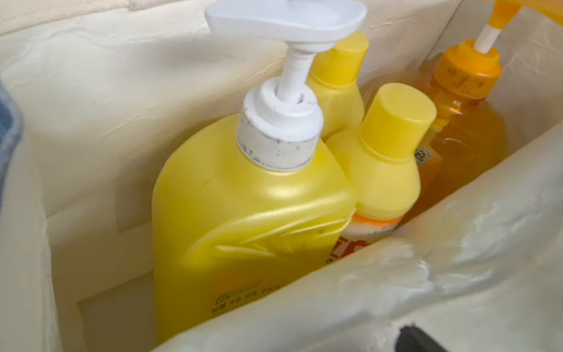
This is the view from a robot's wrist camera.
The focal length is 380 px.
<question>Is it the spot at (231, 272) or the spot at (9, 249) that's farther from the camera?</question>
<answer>The spot at (231, 272).</answer>
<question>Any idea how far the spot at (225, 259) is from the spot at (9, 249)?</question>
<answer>110 mm.</answer>
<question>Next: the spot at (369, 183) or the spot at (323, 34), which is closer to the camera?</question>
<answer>The spot at (323, 34).</answer>
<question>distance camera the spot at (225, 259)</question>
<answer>175 mm.</answer>
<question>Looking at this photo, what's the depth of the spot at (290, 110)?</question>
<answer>154 mm.</answer>
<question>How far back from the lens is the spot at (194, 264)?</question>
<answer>173 mm.</answer>
